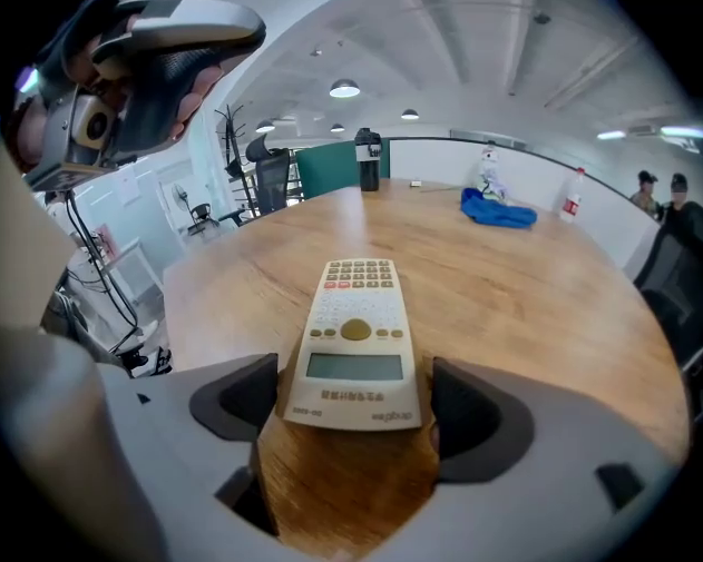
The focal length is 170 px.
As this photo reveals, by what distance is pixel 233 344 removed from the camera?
12.2 cm

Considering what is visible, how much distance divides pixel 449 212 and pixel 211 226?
14.857ft

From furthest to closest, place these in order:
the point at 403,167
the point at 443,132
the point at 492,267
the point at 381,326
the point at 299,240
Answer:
the point at 443,132 > the point at 403,167 > the point at 299,240 > the point at 492,267 > the point at 381,326

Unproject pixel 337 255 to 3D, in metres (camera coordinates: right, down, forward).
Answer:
(-0.019, -0.033, 0.216)

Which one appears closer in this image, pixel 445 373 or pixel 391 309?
pixel 445 373

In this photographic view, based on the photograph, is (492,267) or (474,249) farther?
(474,249)

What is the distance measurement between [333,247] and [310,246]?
0.037 metres

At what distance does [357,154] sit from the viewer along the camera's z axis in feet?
1.537

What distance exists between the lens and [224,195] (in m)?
2.227

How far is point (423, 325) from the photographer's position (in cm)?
12.5

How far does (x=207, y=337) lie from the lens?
127 mm

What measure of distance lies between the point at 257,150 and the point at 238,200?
221.5 cm

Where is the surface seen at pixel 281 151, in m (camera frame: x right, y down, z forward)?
(-0.474, -0.869, 0.923)

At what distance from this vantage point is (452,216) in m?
0.310

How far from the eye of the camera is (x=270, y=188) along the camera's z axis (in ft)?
3.507

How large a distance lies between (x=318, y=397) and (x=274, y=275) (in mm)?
151

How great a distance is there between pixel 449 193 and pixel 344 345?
62.3 centimetres

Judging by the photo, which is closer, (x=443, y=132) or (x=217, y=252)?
(x=217, y=252)

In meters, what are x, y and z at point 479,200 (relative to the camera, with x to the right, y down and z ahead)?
(0.321, -0.201, 0.339)

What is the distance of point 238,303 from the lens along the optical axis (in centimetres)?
16.1

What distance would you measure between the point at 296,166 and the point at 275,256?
119.2cm

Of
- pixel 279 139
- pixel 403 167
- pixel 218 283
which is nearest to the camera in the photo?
pixel 218 283

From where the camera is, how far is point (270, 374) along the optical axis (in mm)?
85
